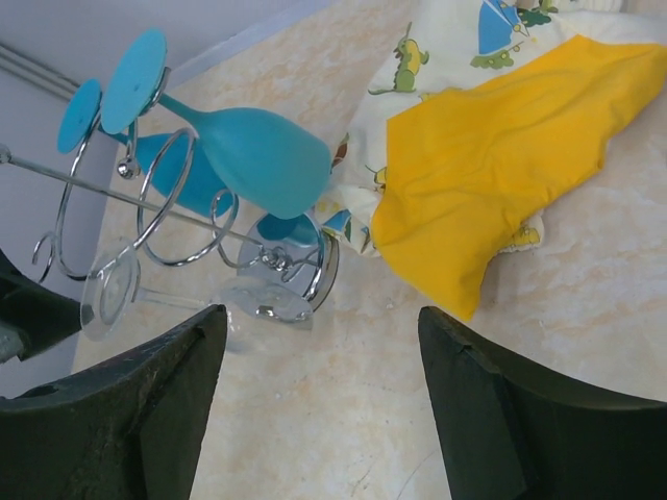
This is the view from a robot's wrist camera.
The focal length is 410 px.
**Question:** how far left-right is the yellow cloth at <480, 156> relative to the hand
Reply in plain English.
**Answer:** Seen from the wrist camera, the yellow cloth at <480, 156> is offset from the fingertips by 135 millimeters to the right.

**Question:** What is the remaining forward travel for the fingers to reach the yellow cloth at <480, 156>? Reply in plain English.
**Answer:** Along the tool axis, the yellow cloth at <480, 156> sits beyond the tool tip by 216 millimeters.

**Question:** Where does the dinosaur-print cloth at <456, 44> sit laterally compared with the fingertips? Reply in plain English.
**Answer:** Measured left/right from the fingertips, the dinosaur-print cloth at <456, 44> sits 121 millimeters to the right.

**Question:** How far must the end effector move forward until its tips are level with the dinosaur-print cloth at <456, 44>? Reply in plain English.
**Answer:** Along the gripper's pointing direction, the dinosaur-print cloth at <456, 44> lies ahead of the fingertips by 316 millimeters.

